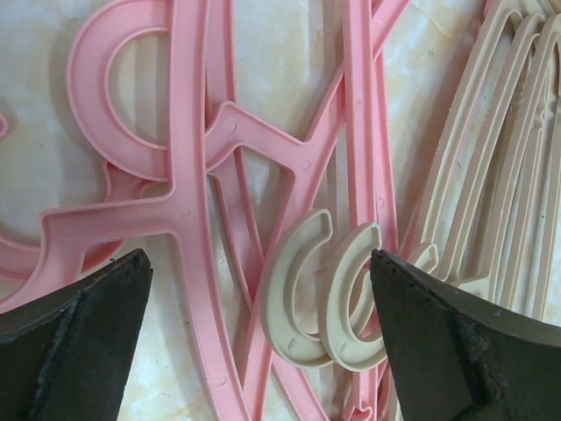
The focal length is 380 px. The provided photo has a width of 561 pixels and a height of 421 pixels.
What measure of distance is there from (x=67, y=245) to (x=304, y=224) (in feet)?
0.318

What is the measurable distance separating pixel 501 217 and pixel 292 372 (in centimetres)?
20.7

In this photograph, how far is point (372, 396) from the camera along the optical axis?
0.234m

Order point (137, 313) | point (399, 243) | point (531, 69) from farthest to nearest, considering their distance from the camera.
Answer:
point (531, 69) → point (399, 243) → point (137, 313)

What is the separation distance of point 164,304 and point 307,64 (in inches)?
5.83

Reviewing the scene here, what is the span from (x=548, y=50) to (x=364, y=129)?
0.200 metres

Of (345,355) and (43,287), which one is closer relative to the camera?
(43,287)

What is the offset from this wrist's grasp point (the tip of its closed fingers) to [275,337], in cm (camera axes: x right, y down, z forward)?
(0.6, 3.8, 2.2)

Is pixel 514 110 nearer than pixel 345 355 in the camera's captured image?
No

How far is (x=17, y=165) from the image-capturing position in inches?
5.76

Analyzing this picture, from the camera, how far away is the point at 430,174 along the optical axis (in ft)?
0.789

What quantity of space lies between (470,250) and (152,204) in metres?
0.246

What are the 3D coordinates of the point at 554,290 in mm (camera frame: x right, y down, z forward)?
(265, 78, 378)

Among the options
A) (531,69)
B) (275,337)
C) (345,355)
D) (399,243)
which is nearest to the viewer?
(275,337)

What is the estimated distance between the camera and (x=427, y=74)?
257mm

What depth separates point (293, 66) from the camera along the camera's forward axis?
0.673 feet

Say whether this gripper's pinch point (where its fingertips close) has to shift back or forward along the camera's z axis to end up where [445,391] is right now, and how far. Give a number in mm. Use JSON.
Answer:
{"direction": "back", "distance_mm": 57}

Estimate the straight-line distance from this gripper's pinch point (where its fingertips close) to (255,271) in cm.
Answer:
5.7

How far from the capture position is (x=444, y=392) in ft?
0.302

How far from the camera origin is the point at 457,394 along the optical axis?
0.284ft

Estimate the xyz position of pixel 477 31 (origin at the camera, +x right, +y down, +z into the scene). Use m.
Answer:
(0.141, -0.129, 0.277)

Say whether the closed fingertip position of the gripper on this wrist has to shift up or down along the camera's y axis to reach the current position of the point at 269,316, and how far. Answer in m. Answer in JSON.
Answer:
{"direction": "down", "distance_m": 0.027}

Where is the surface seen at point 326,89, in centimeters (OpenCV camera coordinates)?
(2.6, -6.9, 21.7)

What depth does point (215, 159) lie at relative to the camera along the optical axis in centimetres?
17.7

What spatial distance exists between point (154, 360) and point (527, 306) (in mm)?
327

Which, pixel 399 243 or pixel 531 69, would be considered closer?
pixel 399 243

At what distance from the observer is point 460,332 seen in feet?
0.279
